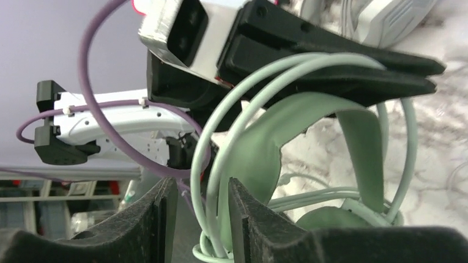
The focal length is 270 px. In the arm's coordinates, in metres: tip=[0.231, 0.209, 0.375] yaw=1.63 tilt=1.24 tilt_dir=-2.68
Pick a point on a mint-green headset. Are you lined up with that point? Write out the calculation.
Mint-green headset: at (248, 160)
Going straight down, the gripper lands at: (395, 189)
Offset right in the image: about 0.012 m, after correcting for the viewing angle (in raw pixels, the point is left of the landing spot)
Offset up in the image: about 0.013 m
Image right, in the arm's axes = (cos(yaw), sin(yaw)) = (cos(1.63), sin(1.63)) = (-0.059, 0.998)
Image up, in the arm's axes = (-sin(yaw), cos(yaw)) = (-0.998, -0.059)
Move = offset right * image right + offset up * image up = 0.012 * (-0.059, 0.998) + 0.013 * (-0.998, -0.059) = (-0.014, 0.011) m
Goal = tip + move = (0.231, 0.209) + (-0.014, 0.011) = (0.217, 0.220) m
Length of the move = sqrt((-0.014)^2 + 0.011^2) = 0.018 m
Lined up (within 0.02 m)? 0.018 < 0.02, so yes
